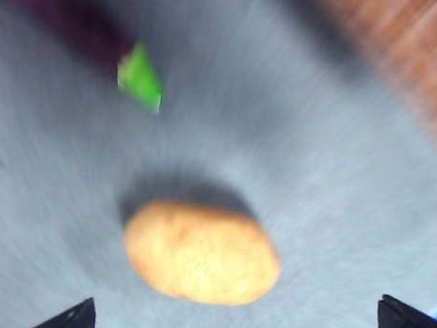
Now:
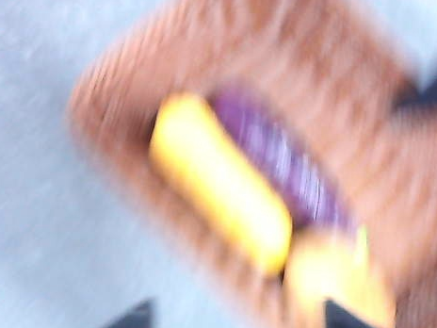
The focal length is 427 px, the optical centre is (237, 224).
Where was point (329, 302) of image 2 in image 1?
moved
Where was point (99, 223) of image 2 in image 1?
out of view
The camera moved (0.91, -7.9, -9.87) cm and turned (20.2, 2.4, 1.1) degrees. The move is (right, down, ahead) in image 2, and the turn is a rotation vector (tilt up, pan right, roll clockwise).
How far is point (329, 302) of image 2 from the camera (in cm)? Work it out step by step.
In image 1: it moved, so can't triangulate
Depth ≈ 11.0 cm
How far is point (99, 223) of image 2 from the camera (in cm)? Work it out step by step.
In image 1: out of view, so can't triangulate
Depth ≈ 38.0 cm
